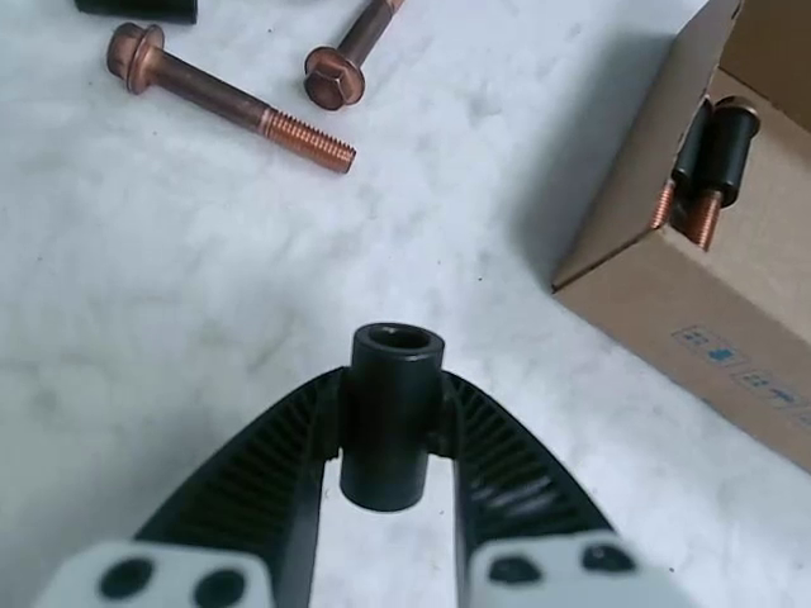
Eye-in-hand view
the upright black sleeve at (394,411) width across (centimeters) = 2.0
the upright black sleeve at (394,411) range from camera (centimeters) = 11.5
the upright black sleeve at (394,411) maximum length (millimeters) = 41
